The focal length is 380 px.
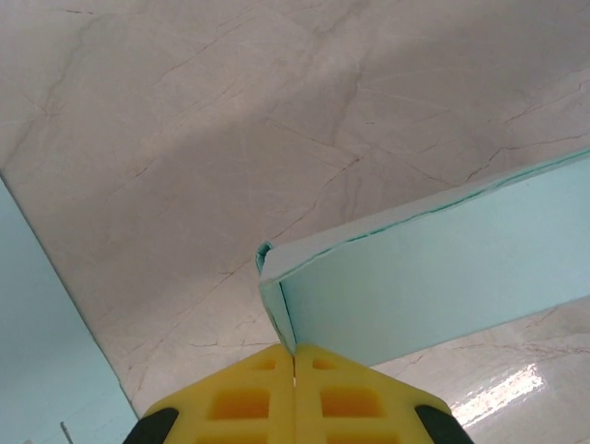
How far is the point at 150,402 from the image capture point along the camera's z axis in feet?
0.672

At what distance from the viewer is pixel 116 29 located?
23.4 centimetres

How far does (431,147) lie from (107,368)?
22.0 cm

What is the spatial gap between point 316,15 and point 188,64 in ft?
0.274

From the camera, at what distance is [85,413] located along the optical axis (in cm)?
20.4

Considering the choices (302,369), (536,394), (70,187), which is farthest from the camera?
(70,187)

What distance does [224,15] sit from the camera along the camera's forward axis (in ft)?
0.764

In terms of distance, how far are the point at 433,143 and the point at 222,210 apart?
0.417ft

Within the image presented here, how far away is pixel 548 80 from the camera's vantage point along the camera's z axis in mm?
222

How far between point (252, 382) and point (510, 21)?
25.7 cm

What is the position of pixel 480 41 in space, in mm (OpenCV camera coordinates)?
(111, -108, 226)

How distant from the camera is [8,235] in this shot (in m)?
0.218

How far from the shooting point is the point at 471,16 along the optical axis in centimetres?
22.8

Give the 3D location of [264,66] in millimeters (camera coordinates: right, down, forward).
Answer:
(-19, -94, 228)

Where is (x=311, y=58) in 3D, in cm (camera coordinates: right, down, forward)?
(1.0, -9.8, 22.8)

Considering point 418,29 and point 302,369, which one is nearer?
point 302,369

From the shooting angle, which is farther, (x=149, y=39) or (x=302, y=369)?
(x=149, y=39)

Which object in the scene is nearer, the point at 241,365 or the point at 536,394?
the point at 241,365

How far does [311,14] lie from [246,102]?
6.9cm

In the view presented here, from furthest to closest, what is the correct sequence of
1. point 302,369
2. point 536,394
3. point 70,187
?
point 70,187 > point 536,394 > point 302,369

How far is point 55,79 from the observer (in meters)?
0.231

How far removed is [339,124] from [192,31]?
10.8 cm

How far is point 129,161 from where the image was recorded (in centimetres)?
22.3
